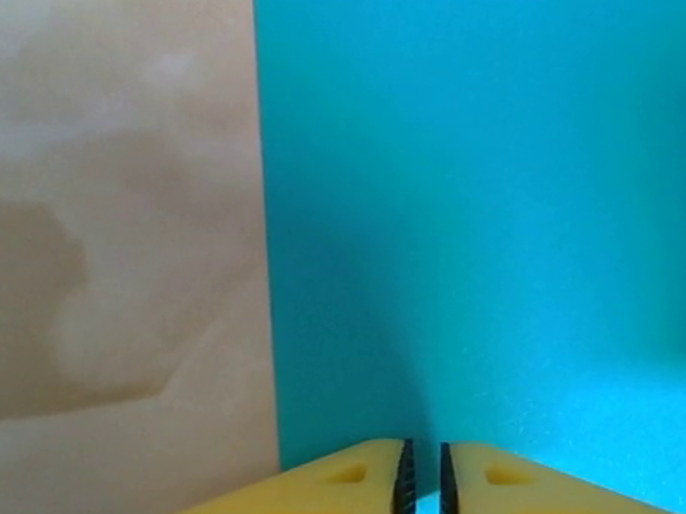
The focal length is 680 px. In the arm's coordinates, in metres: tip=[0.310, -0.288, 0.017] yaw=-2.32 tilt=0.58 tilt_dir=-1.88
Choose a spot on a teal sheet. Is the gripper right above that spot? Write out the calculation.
Teal sheet: pixel (566, 41)
Spot straight below the gripper: (424, 470)
Error right in the picture ≈ 0.018 m
Error up in the picture ≈ 0.058 m
Picture right, in the arm's axes = (cos(yaw), sin(yaw)) = (cos(-2.32), sin(-2.32)) = (-0.681, -0.732)
Picture up, in the arm's axes = (-sin(yaw), cos(yaw)) = (0.732, -0.681)
Move = error right × picture right + error up × picture up = 0.018 × (-0.681, -0.732) + 0.058 × (0.732, -0.681) = (0.030, -0.053) m
Goal = tip + move = (0.310, -0.288) + (0.030, -0.053) = (0.340, -0.341) m
Length of the move = √(0.030² + (-0.053)²) = 0.061 m
Lined up (within 0.02 m)? 0.061 ≥ 0.02, so no
